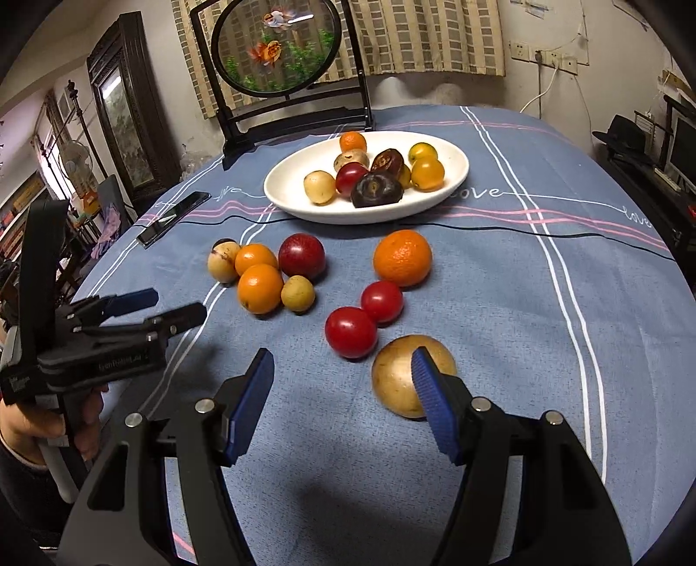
Question: The point at (412, 223) — depth, in centimetres? Say it as you would aloud.
Answer: twenty-five centimetres

Question: The point at (473, 277) — depth, in centimetres? Say it as you would aloud.
Answer: nineteen centimetres

Question: The point at (124, 254) — depth, in centimetres? Say it as you would aloud.
Answer: thirty-seven centimetres

Question: The point at (371, 196) — depth, in centimetres? Say it as you would aloud.
Answer: twenty-three centimetres

Question: The point at (473, 298) — depth, in centimetres? Say it as you would aloud.
Answer: eighteen centimetres

Question: The point at (496, 93) — depth, in centimetres? Say it as you would aloud.
Answer: seventy-seven centimetres

Question: So how far away from us is the point at (147, 268) in this picture, in centimetres? Say it as you would aloud.
Answer: thirty-one centimetres

Question: Distance from the point at (124, 254) to the point at (412, 223), in centimetres? Say it as you would aloud.
Answer: forty-eight centimetres

